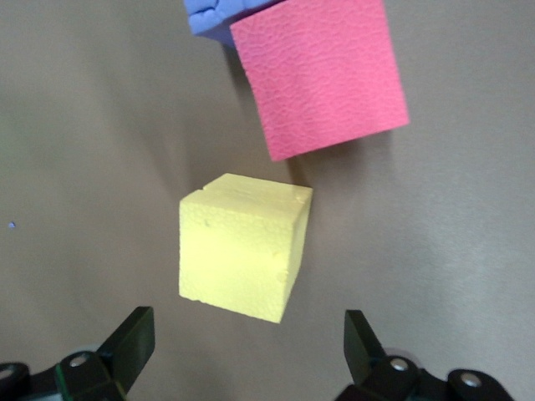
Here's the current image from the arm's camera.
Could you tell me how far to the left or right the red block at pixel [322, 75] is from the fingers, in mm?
right: 31

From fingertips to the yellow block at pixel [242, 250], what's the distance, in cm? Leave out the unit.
3.9

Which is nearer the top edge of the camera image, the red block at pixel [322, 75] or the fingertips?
the red block at pixel [322, 75]

